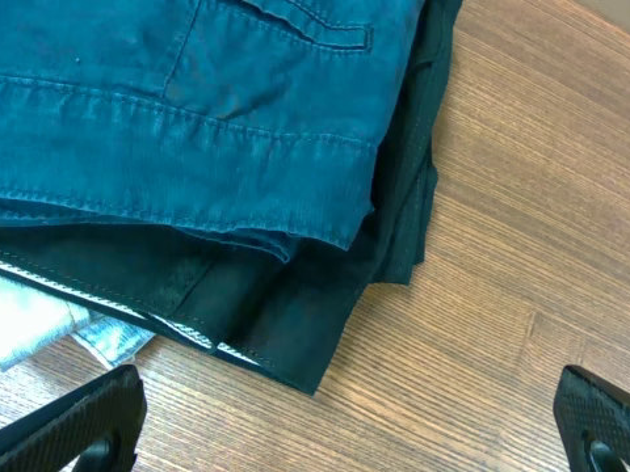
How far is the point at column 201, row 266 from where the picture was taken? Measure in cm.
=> It's about 16.3 centimeters away.
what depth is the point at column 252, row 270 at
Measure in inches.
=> I'd say 6.6 inches.
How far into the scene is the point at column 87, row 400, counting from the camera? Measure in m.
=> I'd estimate 0.080 meters.
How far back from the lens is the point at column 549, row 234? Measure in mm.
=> Roughly 268 millimeters from the viewpoint.
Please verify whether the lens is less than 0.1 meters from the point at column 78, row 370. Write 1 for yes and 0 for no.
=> 0
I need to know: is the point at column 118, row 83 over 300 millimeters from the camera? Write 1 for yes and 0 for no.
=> 0
